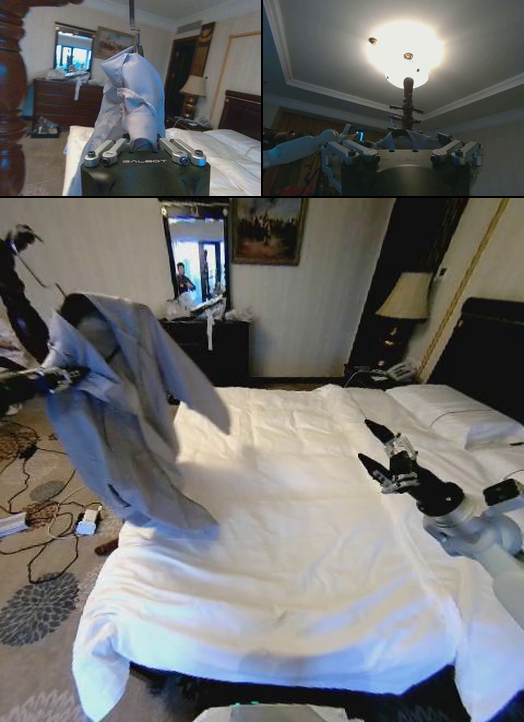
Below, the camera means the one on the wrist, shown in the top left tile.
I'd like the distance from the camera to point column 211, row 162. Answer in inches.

51.0 in

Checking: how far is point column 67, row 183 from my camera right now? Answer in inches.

36.0 in

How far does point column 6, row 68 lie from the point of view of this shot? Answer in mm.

322 mm

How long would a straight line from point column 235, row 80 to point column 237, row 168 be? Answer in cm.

153.2 cm

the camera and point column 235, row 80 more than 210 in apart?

no

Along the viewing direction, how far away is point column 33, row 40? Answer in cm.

284.9 cm

